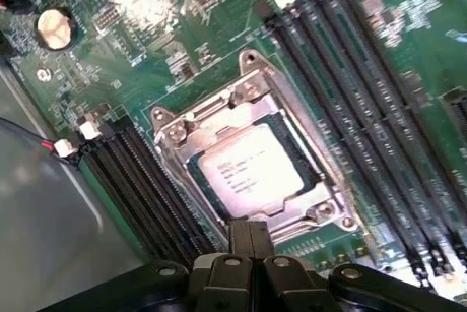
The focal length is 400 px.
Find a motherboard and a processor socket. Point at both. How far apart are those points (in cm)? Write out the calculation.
Motherboard: pixel (327, 78), depth ≈ 18.1 cm
Processor socket: pixel (246, 150), depth ≈ 19.6 cm
Difference in the image plane ≈ 4.9 cm
Depth difference = 19.6 − 18.1 = 1.5 cm
Straight-line distance = √(difference in the image plane² + depth difference²) = √(4.9² + 1.5²) = 5.1 cm
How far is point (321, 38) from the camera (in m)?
0.176
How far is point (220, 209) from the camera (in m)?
0.213
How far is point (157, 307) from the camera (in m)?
0.099
